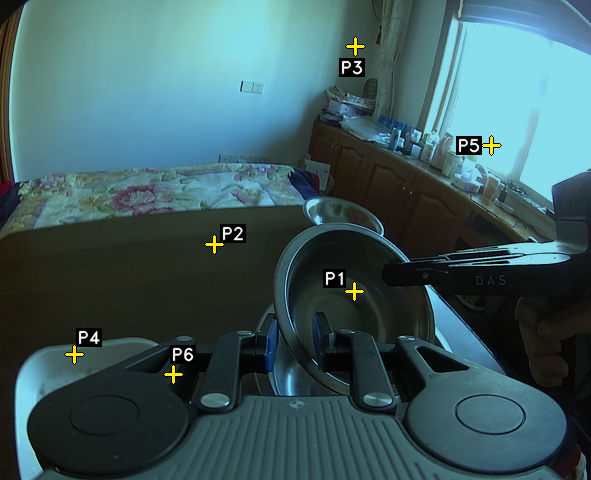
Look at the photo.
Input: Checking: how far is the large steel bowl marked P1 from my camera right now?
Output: around 212 mm
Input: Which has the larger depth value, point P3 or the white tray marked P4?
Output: point P3
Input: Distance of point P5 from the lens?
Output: around 1332 mm
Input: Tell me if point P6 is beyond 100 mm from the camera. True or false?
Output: false
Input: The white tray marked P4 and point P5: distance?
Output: around 2009 mm
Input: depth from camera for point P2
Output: around 364 mm
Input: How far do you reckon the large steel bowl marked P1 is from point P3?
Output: around 2471 mm
